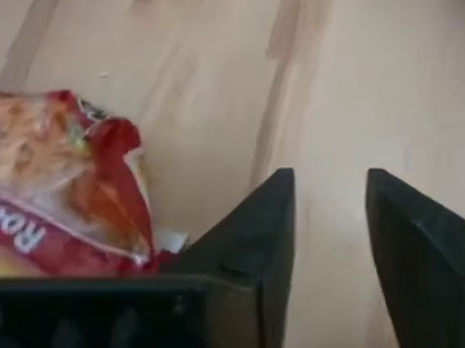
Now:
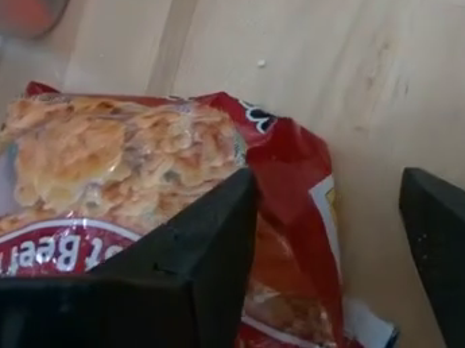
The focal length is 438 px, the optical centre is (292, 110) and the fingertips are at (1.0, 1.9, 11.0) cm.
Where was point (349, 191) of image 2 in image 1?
[160, 160]
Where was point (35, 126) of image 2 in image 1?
out of view
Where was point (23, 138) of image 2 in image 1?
out of view
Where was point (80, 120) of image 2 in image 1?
out of view
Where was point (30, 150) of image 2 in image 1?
out of view
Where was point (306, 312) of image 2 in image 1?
[128, 234]
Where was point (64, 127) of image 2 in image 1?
out of view
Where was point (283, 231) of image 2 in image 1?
[112, 185]
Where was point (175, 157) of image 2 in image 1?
[28, 135]
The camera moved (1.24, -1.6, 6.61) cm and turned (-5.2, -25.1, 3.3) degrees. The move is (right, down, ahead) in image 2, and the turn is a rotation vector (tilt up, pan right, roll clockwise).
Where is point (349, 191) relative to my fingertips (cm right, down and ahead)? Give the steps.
In image 1: (160, 160)
Lens distortion: small
With the camera's turn undone = (160, 160) rotated by (5.2, 25.1, -3.3) degrees = (358, 120)
Disparity in y = 120 - 191 = -71 px
Pixels from centre = 120 - 110 = 10 px
Depth = (focal length * move down - pixels from centre * move ahead) / disparity = (438 * (-1.6) - 10 * 6.61) / (-71) = (-700.8 - 66.1) / (-71) = -766.9 / (-71) = 10.8 cm
Right of the camera = (x - centre x) * depth / focal length = (349 - 292) * 10.8 / 438 = 1.4 cm
Down from the camera = (y - centre y) * depth / focal length = (191 - 110) * 10.8 / 438 = 2.0 cm
Offset = (right, down, depth) - fingertips = (1.4, 2.0, 10.8) - (1.0, 1.9, 11.0) = (0.4, 0.1, -0.2) cm
If I closed now, would that point be between the fingertips? yes
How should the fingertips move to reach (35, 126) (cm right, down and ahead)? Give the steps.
In image 1: out of view, so can't triangulate
Depth by eye ~ 13.9 cm
Right of the camera = (x - centre x) * depth / focal length = (35 - 292) * 13.9 / 438 = -8.2 cm
Down from the camera = (y - centre y) * depth / focal length = (126 - 110) * 13.9 / 438 = 0.5 cm
Offset = (right, down, depth) - fingertips = (-8.2, 0.5, 13.9) - (1.0, 1.9, 11.0) = (-9.2, -1.4, 2.9) cm
If I closed now, would that point be between the fingertips? no
